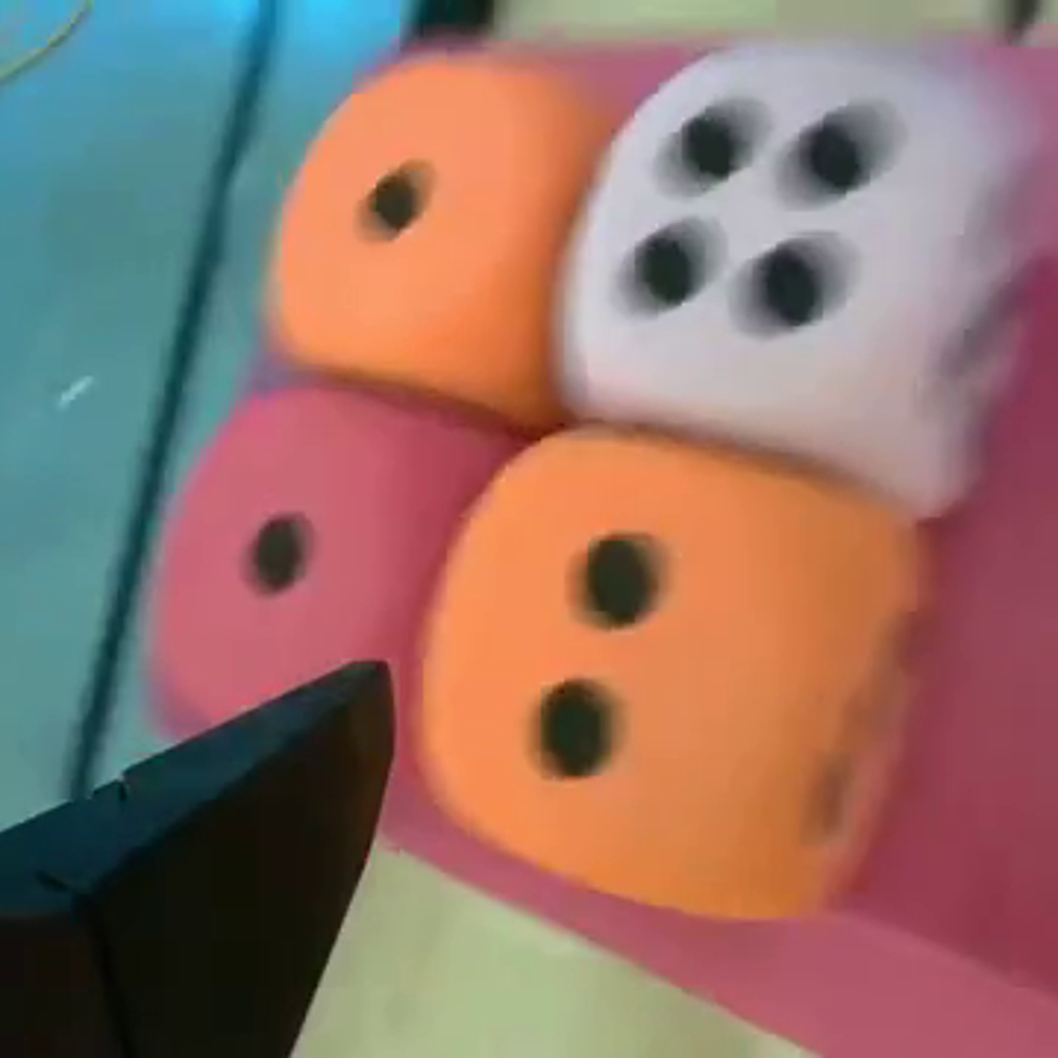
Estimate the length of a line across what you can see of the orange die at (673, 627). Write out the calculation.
Real size ≈ 7.5 cm
Edge pixels: (613, 892), (714, 451)
Size in the image = √((714 - 613)² + (892 - 451)²) = 452 px
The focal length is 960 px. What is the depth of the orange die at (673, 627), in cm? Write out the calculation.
Depth = focal length · real size / size in the image = 960 · 7.5 / 452 = 15.9 cm
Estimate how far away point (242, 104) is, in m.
1.812
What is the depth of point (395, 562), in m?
0.186
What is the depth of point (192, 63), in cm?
192.5
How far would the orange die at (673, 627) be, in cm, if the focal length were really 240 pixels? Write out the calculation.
Depth = focal length · real size / size in the image = 240 · 7.5 / 452 = 4.0 cm
